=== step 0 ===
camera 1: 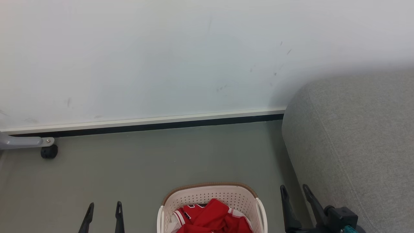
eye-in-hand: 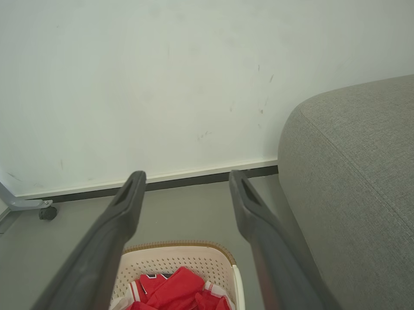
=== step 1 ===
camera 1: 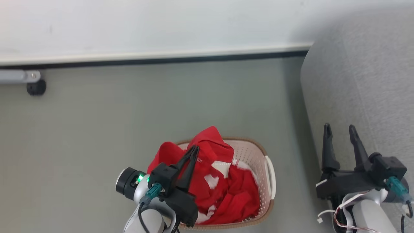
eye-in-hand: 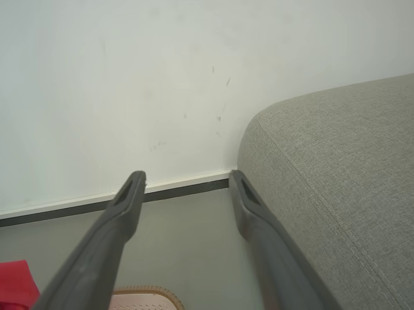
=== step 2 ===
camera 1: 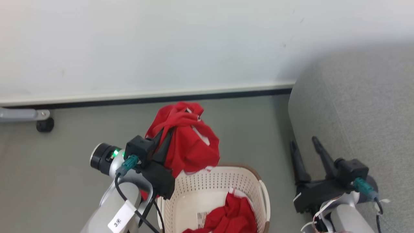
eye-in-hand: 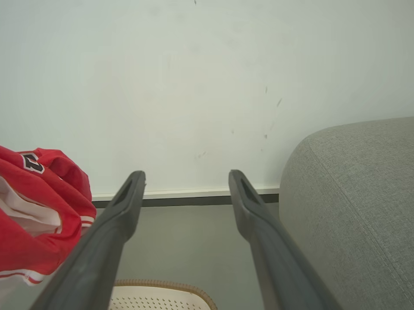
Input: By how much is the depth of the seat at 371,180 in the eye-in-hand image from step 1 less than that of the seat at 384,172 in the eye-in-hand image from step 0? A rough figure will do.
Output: 5 cm.
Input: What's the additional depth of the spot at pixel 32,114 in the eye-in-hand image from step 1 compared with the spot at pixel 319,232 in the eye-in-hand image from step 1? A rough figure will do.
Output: 29 cm.
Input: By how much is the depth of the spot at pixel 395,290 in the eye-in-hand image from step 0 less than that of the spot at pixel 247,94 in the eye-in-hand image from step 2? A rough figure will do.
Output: 34 cm.
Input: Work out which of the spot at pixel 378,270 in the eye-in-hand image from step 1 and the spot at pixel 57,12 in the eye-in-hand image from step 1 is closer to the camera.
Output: The spot at pixel 378,270 in the eye-in-hand image from step 1.
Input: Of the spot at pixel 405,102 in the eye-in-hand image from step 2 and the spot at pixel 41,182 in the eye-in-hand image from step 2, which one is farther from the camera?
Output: The spot at pixel 405,102 in the eye-in-hand image from step 2.
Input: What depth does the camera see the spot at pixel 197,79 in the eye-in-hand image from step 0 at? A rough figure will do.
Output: 61 cm.
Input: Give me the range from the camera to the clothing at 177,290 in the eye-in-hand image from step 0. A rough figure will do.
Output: 44 cm.
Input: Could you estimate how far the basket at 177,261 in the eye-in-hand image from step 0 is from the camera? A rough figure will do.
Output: 47 cm.
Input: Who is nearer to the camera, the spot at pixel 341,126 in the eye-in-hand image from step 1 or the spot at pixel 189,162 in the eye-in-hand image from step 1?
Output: The spot at pixel 341,126 in the eye-in-hand image from step 1.
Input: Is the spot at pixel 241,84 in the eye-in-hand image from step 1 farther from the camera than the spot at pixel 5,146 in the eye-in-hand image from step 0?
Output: No.
